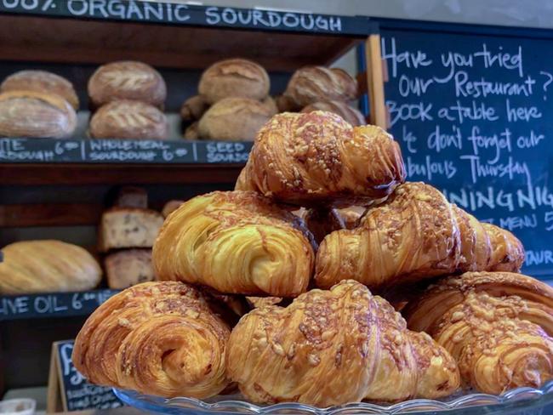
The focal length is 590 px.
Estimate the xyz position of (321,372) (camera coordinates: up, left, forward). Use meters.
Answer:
(-0.15, -0.04, 0.54)

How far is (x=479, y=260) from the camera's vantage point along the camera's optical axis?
0.75m

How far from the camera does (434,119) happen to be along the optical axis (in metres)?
2.25

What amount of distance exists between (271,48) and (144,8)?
0.50 m

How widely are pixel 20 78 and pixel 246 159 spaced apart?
25.5 inches

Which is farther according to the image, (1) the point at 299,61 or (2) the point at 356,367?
(1) the point at 299,61

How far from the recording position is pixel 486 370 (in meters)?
0.59

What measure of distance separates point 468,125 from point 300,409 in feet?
6.49

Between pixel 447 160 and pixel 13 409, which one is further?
pixel 447 160

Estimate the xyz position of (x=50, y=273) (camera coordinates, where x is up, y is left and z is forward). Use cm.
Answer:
(-17, 58, 152)

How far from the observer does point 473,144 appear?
2.30 meters

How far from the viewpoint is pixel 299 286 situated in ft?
2.16

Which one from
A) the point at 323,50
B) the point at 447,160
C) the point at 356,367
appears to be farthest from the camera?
the point at 447,160

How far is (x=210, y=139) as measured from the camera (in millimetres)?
1647

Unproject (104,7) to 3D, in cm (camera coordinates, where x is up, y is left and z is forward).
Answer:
(50, 43, 148)

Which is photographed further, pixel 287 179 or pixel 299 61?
pixel 299 61

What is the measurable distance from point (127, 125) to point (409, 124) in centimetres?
111

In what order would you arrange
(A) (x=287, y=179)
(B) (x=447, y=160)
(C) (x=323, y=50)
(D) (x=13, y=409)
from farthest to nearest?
(B) (x=447, y=160)
(C) (x=323, y=50)
(D) (x=13, y=409)
(A) (x=287, y=179)

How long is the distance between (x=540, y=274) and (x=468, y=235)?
183 centimetres

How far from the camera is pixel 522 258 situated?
2.75 ft

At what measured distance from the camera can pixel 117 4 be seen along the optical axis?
1490 millimetres

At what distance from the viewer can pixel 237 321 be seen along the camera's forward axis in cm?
72

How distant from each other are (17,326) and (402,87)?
155cm
